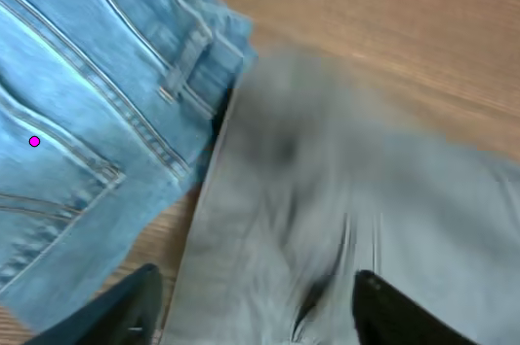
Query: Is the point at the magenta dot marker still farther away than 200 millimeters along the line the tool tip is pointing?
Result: no
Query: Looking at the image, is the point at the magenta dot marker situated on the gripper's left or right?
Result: left
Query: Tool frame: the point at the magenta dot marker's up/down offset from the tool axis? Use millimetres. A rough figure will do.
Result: 8 millimeters up
